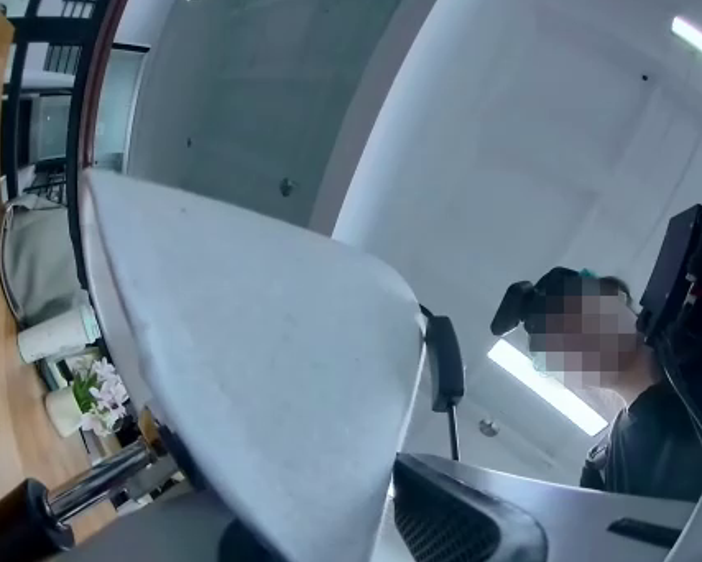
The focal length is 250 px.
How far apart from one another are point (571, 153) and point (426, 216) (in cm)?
144.7

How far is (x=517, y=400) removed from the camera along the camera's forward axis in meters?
1.998

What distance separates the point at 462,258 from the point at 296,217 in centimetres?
166.5

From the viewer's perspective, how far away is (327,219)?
4.585ft

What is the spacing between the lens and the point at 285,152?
8.078ft

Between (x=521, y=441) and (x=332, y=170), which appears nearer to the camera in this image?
(x=332, y=170)

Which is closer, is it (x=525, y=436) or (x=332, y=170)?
(x=332, y=170)

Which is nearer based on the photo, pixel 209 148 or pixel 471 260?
pixel 471 260

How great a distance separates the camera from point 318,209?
142.3 cm

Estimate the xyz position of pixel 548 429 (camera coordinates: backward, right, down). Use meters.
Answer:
(-1.796, 2.066, 1.496)

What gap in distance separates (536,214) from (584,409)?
167.9cm

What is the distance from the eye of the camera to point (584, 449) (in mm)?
1544

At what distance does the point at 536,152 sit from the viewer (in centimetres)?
178.1

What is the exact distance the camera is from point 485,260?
212.5 cm

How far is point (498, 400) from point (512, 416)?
0.842 ft

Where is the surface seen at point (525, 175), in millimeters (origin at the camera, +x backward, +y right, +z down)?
(-1865, 1486, -1012)

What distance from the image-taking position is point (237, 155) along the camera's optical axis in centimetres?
291.0
